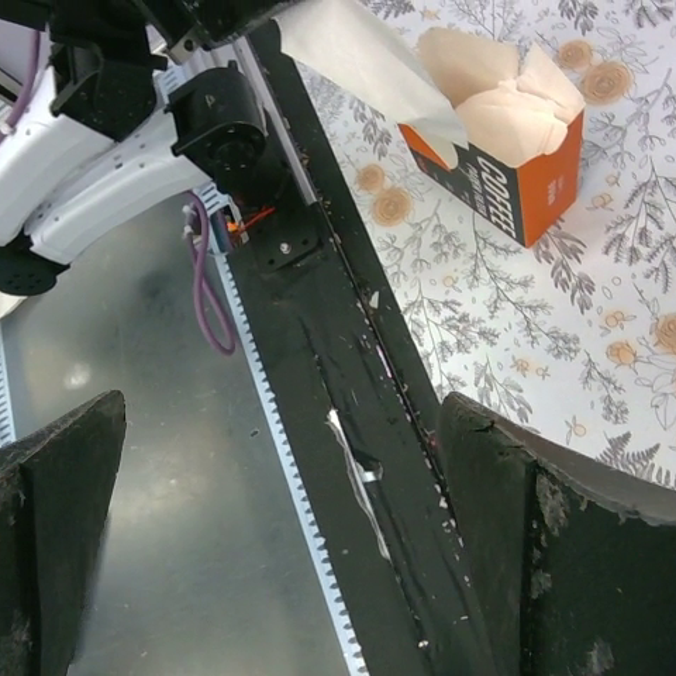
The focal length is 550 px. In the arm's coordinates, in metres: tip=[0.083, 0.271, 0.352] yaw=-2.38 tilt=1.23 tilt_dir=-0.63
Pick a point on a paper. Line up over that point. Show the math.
Paper: at (334, 35)
Going straight down, the gripper lands at: (473, 471)
Offset right in the image ≈ 0.003 m
Offset up in the image ≈ 0.173 m
Image right, in the arm's axes = (cos(yaw), sin(yaw)) = (cos(-2.38), sin(-2.38)) = (-0.724, -0.690)
Image up, in the arm's axes = (-sin(yaw), cos(yaw)) = (0.690, -0.724)
Move = offset right * image right + offset up * image up = 0.003 * (-0.724, -0.690) + 0.173 * (0.690, -0.724) = (0.117, -0.127) m
New position = tip + move = (0.083, 0.271) + (0.117, -0.127) = (0.200, 0.144) m
Distance to move = sqrt(0.117^2 + (-0.127)^2) = 0.173 m
Lined up before the move (within 0.02 m)? 0.173 >= 0.02, so no
